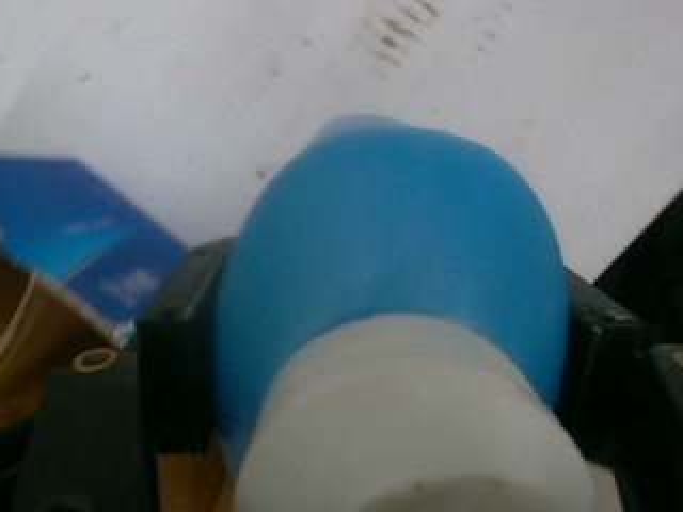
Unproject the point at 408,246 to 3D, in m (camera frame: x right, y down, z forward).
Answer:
(0.010, -0.002, 0.073)

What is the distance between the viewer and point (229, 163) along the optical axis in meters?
0.359

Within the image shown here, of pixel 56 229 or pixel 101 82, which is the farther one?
pixel 101 82

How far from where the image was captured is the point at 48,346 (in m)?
0.279

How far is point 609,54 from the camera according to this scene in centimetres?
33.9

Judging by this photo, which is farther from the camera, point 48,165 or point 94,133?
point 94,133

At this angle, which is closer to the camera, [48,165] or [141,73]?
[48,165]

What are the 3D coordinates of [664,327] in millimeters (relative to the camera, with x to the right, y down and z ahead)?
(316, 70, 469)

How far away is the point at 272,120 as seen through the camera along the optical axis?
13.86 inches

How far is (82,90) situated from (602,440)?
1.308ft

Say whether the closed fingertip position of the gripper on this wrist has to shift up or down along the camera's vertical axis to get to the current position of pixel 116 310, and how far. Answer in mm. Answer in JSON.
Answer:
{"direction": "down", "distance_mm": 20}

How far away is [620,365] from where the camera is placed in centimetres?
7.8

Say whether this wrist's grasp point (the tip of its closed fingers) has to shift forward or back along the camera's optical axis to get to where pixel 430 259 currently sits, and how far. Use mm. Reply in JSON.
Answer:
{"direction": "back", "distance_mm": 41}

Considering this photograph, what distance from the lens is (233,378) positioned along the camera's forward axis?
3.03 inches

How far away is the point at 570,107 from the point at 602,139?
3.4 cm

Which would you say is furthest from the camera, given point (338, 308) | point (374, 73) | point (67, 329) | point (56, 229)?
point (374, 73)

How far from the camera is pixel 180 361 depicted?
0.073 meters

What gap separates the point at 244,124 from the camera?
35.3 cm

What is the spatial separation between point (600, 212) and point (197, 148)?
12.35 inches

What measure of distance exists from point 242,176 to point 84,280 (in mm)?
160

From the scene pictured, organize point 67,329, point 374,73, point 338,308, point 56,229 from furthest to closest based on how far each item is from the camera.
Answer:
1. point 374,73
2. point 67,329
3. point 56,229
4. point 338,308

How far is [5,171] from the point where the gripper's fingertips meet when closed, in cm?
25.8

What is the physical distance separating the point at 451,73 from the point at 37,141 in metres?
0.328

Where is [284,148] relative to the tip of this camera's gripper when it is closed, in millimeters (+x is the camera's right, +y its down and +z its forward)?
(-47, -91, 242)

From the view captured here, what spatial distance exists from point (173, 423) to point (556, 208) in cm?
34.9

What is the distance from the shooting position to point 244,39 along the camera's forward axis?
1.116 ft

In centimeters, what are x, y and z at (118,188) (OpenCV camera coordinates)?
(-18.1, -5.5, 36.4)
